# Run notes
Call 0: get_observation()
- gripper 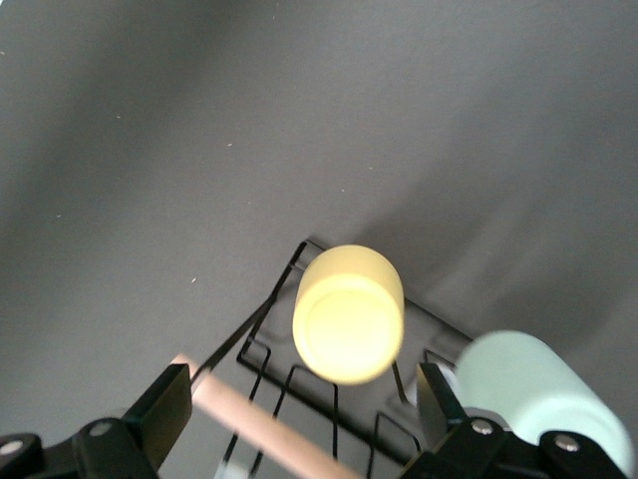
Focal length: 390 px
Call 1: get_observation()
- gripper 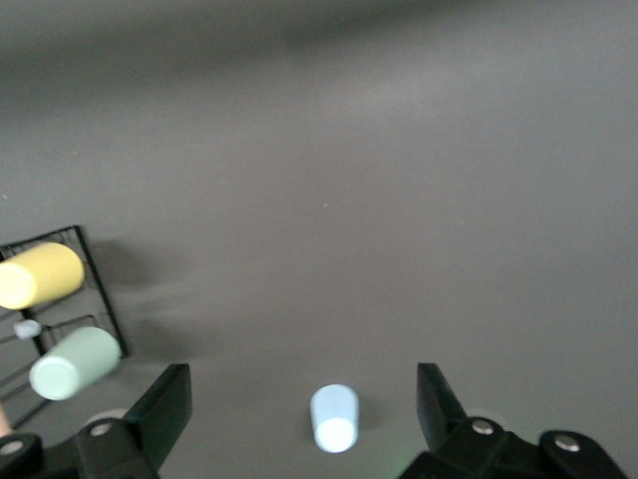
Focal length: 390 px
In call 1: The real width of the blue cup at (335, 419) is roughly 2.8 inches.
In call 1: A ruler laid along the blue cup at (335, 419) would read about 4.1 inches.
